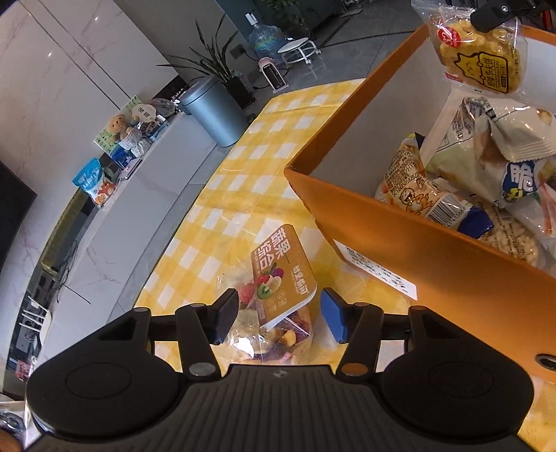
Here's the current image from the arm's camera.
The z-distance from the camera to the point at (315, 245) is 9 inches.
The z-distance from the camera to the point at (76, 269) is 39 inches.
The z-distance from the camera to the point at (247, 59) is 73 inches.
